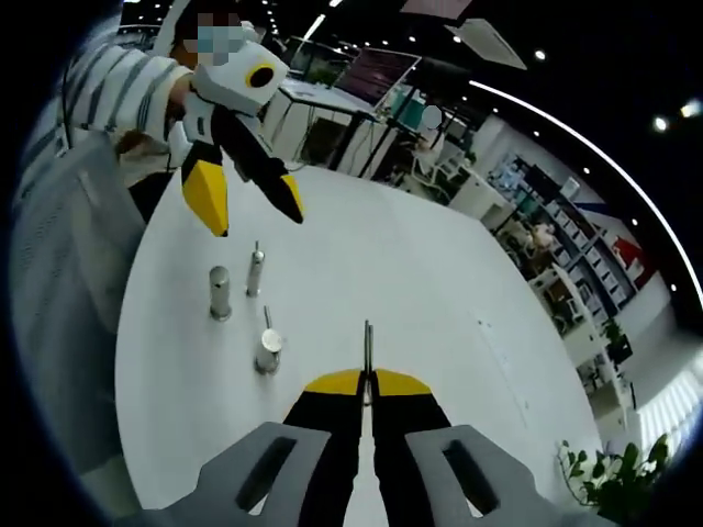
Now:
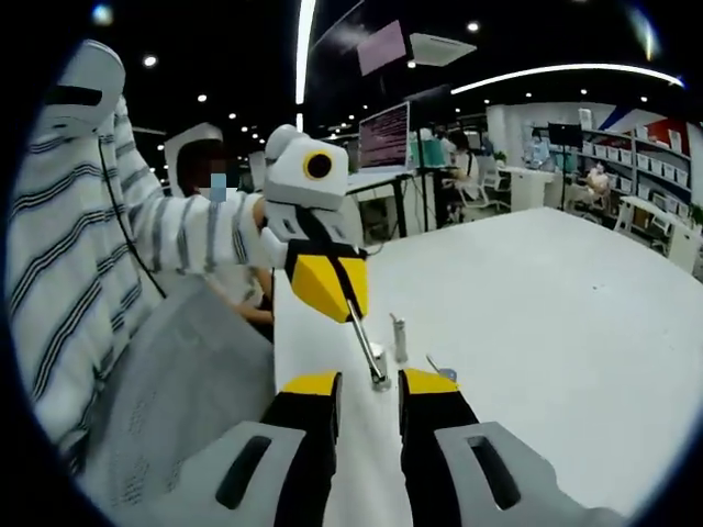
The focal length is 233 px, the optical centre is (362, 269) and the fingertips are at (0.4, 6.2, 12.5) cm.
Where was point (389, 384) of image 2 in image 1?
[228, 314]
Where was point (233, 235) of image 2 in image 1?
[143, 99]
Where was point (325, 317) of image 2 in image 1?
[203, 225]
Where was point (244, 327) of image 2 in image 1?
[126, 199]
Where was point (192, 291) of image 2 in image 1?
[91, 148]
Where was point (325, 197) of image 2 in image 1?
[251, 104]
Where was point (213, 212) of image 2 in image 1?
[137, 70]
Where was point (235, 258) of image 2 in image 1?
[134, 123]
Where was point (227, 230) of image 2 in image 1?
[140, 92]
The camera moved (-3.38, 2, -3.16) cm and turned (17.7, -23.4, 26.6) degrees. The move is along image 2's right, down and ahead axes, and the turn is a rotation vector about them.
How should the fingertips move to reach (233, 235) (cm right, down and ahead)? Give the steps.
In image 1: (143, 99)
Lens distortion: too large to triangulate
Depth by eye ≈ 25.7 cm
Right of the camera ≈ -16.1 cm
Down from the camera ≈ -4.2 cm
Offset = (right, down, depth) - fingertips = (-16.1, -4.2, 25.7) - (0.4, 6.2, 12.5) = (-16.5, -10.4, 13.2) cm
Would closing now pinch that exact spot? no
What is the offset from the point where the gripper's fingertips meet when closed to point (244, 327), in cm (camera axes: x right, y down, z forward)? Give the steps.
In image 1: (126, 199)
Lens distortion: too large to triangulate
Depth by eye ≈ 31.3 cm
Right of the camera ≈ -17.9 cm
Down from the camera ≈ 8.9 cm
Offset = (right, down, depth) - fingertips = (-17.9, 8.9, 31.3) - (0.4, 6.2, 12.5) = (-18.3, 2.7, 18.8) cm
Would closing now pinch that exact spot? no
